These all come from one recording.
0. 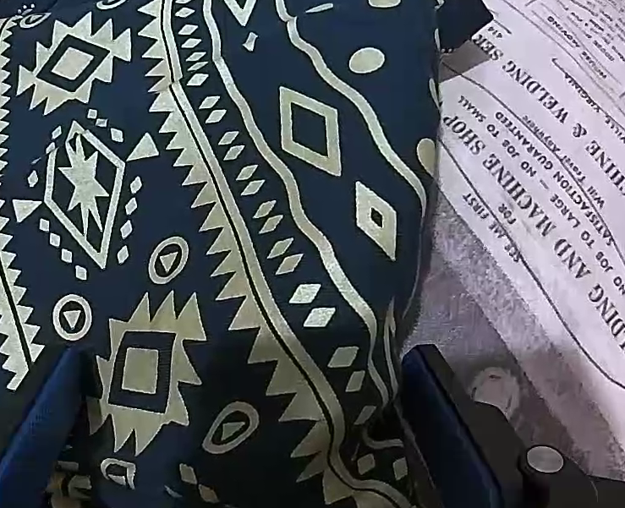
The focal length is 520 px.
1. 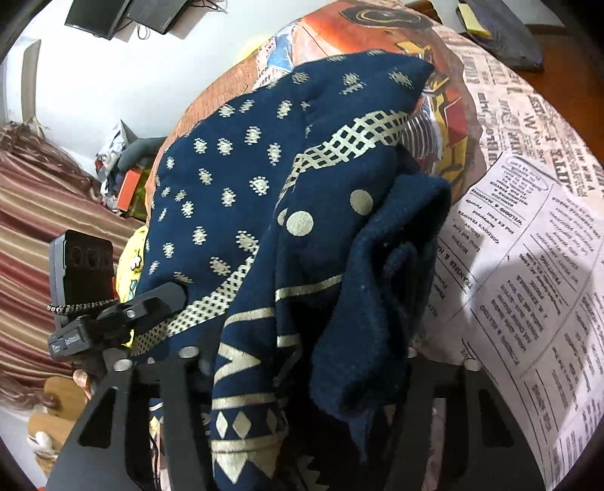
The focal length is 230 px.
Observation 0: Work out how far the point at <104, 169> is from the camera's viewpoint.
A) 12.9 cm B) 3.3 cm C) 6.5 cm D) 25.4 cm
A) 12.9 cm
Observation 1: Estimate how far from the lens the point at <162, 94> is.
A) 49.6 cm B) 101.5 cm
B) 101.5 cm
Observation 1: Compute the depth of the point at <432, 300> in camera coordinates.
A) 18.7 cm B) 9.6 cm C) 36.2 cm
B) 9.6 cm
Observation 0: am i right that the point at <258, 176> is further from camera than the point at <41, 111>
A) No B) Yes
A) No
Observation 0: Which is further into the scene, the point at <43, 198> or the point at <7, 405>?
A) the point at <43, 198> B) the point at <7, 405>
A) the point at <43, 198>
